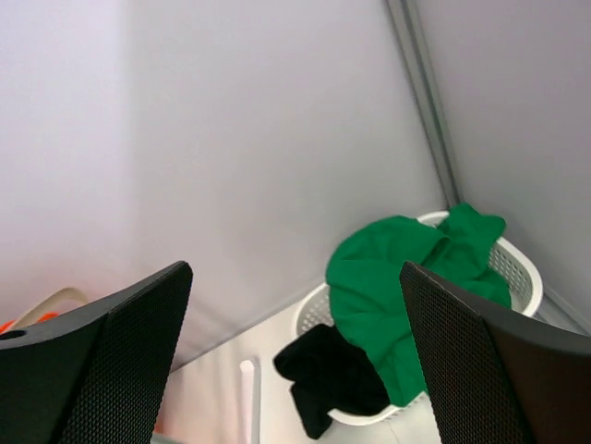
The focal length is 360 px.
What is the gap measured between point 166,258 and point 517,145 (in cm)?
55.6

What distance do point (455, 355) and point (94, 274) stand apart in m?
0.642

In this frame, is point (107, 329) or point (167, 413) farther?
point (167, 413)

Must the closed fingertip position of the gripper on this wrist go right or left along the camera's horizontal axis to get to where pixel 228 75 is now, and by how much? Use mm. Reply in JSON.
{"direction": "left", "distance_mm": 95}

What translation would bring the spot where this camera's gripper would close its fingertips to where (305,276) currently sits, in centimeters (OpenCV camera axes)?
(1.2, 8.9, 59.4)

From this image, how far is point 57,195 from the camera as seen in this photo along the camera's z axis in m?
0.516

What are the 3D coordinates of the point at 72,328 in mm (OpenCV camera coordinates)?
(-50, 23, 79)

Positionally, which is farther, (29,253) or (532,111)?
(29,253)

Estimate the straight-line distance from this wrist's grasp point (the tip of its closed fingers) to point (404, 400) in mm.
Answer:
370

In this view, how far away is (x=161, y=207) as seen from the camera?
0.570 meters

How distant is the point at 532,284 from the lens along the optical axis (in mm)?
473

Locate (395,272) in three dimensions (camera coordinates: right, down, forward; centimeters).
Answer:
(13.6, 6.8, 51.2)

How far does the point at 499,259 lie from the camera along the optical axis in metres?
0.546

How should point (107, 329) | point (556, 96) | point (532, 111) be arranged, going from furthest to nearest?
point (532, 111), point (556, 96), point (107, 329)

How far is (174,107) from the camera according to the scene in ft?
1.614

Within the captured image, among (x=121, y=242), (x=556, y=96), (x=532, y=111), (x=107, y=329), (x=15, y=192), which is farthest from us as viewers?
(x=121, y=242)

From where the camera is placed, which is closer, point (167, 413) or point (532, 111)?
point (532, 111)

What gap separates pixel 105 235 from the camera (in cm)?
57.2

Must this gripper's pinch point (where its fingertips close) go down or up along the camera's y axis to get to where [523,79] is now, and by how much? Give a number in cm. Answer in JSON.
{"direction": "up", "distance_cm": 16.4}

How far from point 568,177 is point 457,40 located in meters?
0.201

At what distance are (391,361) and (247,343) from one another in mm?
369

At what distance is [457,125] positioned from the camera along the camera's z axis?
555 millimetres

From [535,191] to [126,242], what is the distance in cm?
60.6

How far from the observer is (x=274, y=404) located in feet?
2.050

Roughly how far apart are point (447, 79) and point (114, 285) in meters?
0.630

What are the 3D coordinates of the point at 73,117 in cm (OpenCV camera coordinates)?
(-29.6, -13.9, 46.7)

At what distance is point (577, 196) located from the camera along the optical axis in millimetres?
387
